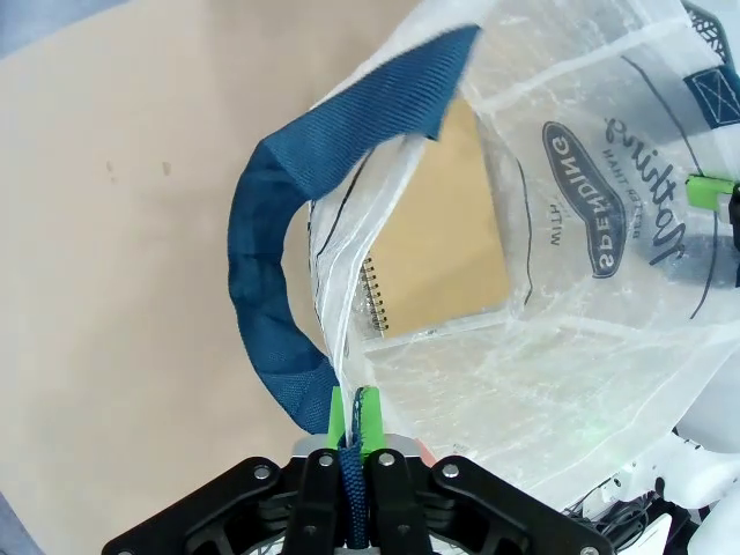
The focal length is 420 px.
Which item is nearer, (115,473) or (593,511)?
(115,473)

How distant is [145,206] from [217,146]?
0.088 m

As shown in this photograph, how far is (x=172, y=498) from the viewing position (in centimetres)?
38.3

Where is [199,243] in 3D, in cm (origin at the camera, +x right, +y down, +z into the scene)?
(-16.4, -5.2, 35.7)

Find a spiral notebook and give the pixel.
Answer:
[445,243]

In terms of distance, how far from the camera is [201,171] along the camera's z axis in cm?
34.7

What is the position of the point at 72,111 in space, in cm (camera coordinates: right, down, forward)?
(-29.7, -18.3, 29.9)

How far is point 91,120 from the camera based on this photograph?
307 millimetres

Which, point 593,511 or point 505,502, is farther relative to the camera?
point 593,511

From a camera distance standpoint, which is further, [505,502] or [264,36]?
[264,36]

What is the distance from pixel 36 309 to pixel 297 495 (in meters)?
0.398

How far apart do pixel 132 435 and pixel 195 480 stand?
0.272 ft

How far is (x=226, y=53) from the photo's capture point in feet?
1.089

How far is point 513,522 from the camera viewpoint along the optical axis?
0.079m

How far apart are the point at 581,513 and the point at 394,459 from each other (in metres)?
0.853

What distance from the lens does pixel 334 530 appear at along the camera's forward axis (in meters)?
0.075

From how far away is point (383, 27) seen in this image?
36.4 cm

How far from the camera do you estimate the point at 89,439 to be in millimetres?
350
